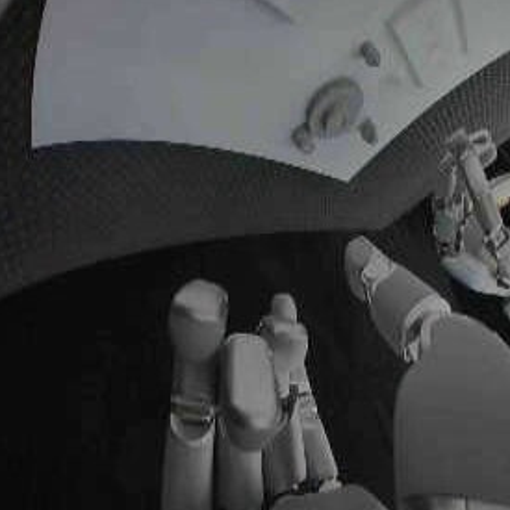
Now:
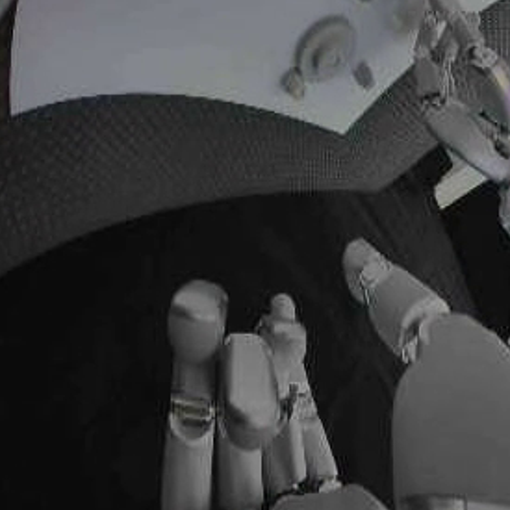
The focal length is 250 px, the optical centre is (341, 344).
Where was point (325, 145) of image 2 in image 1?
[331, 192]
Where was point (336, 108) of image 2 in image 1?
[342, 160]
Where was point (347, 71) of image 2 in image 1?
[353, 128]
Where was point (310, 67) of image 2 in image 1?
[319, 125]
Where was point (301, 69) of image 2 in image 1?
[310, 126]
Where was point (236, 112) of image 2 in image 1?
[248, 162]
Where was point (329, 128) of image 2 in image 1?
[335, 178]
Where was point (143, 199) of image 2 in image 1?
[157, 236]
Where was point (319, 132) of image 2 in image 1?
[326, 181]
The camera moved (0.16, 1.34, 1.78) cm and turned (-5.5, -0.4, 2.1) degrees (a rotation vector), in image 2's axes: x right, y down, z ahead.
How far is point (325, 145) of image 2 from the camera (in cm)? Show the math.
In image 1: (331, 192)
Lens distortion: too large to triangulate
Depth by eye ≈ 35.3 cm
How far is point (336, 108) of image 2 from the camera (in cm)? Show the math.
In image 1: (342, 160)
Lens distortion: too large to triangulate
Depth by eye ≈ 27.4 cm
